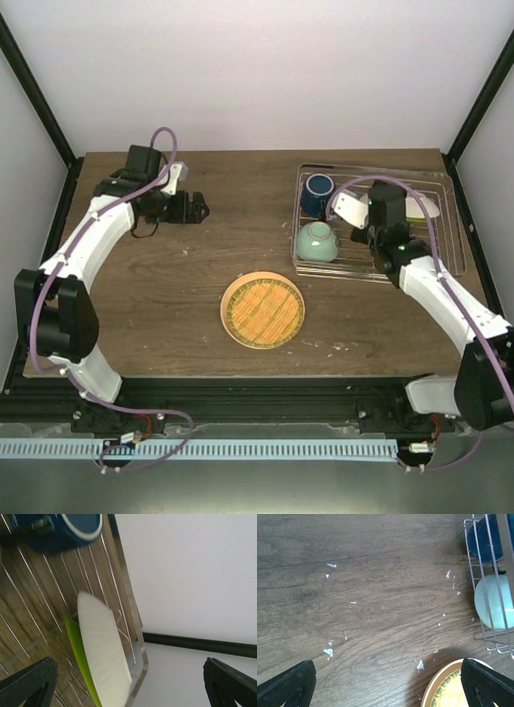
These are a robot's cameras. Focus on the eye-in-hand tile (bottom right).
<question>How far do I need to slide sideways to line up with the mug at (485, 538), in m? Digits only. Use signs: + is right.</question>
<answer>0.184</answer>
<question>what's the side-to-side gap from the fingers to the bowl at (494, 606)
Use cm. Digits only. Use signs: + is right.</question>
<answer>19.5</answer>
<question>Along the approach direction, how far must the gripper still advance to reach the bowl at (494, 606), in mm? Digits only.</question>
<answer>191</answer>
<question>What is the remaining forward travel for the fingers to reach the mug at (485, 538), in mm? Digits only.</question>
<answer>250</answer>
